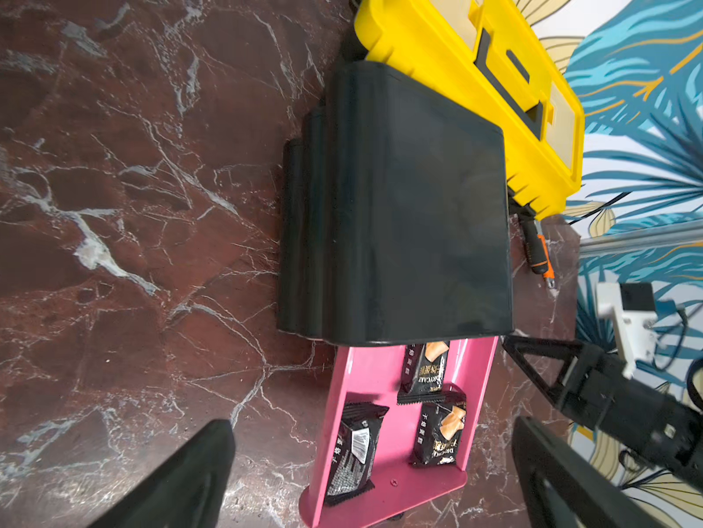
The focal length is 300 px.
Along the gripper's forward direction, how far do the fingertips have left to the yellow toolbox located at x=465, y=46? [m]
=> The yellow toolbox located at x=465, y=46: 0.286 m.
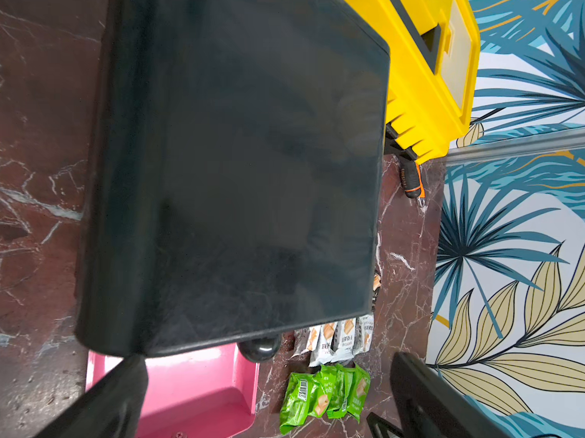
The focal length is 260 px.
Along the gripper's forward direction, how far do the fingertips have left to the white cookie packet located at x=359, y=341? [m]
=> The white cookie packet located at x=359, y=341: 0.266 m.
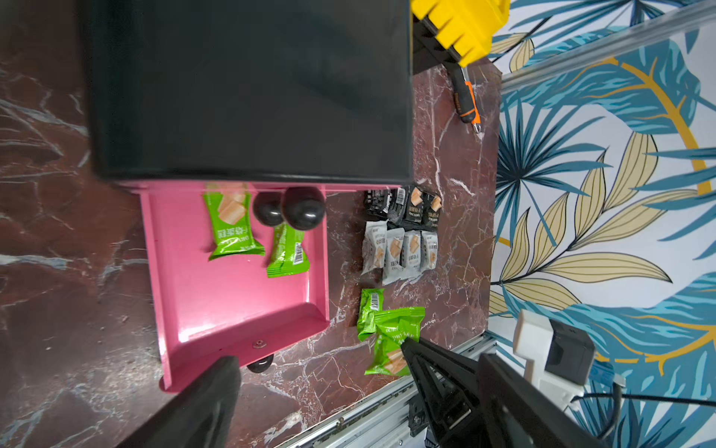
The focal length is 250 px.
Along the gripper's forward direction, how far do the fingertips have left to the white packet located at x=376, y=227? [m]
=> The white packet located at x=376, y=227: 0.287 m.
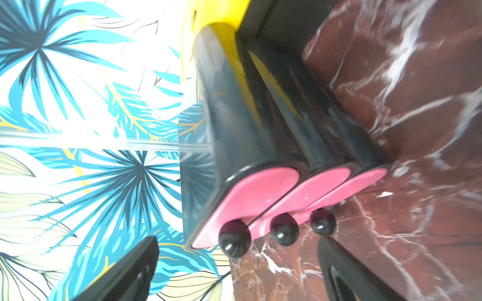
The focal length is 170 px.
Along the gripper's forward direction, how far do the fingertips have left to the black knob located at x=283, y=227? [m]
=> The black knob located at x=283, y=227: 0.058 m.
